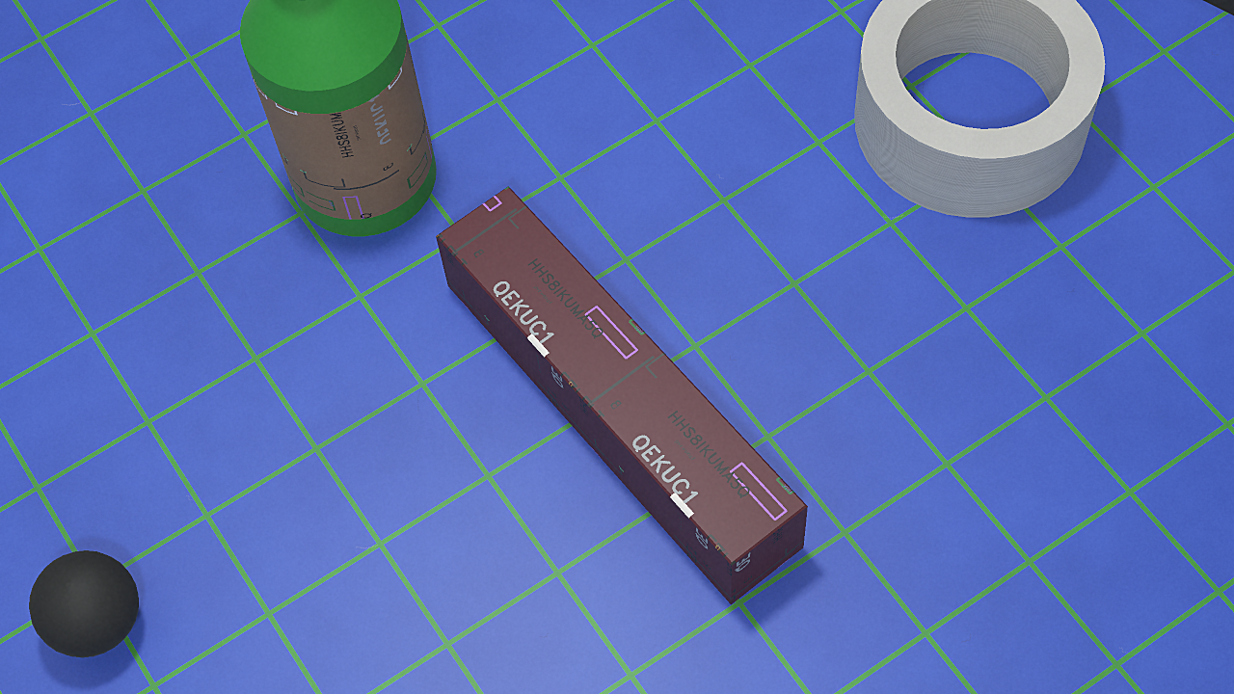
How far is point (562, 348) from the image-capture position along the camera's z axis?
0.808 meters

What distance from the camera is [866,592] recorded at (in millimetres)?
800

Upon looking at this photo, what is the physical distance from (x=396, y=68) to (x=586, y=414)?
0.163 m

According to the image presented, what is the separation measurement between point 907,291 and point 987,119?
0.100 meters

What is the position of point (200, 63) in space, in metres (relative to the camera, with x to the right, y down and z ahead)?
(-0.200, -0.136, 0.941)

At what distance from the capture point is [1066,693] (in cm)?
77.6

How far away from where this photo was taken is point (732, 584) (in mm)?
780

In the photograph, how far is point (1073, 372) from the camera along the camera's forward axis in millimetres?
842

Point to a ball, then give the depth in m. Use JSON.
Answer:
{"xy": [84, 603], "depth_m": 0.770}

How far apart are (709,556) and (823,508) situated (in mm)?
64

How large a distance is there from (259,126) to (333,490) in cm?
19.3

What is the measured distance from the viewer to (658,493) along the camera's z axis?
0.786m

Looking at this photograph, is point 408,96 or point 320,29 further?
point 408,96

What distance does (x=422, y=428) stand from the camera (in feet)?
2.769

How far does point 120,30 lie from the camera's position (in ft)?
3.124

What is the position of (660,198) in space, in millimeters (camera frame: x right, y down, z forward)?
(20, -68, 893)

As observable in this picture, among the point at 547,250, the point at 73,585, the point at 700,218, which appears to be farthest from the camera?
the point at 700,218

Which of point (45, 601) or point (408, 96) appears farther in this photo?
point (408, 96)
